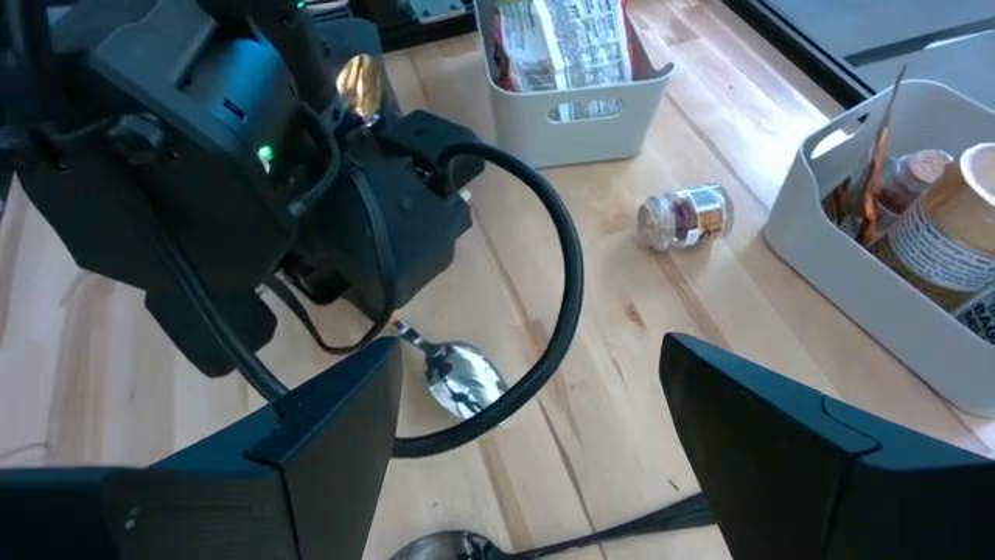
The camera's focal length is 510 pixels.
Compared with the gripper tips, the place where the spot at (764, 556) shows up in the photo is lower.
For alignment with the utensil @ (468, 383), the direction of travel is left.
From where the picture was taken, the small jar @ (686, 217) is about 35 cm away.
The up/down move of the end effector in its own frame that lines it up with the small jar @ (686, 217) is 3 cm down.
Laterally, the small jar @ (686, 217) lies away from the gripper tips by 12 cm to the right.
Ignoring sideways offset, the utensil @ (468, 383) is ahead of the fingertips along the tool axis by 17 cm.
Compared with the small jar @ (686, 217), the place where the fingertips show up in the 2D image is lower.
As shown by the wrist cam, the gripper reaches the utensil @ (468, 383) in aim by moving down.
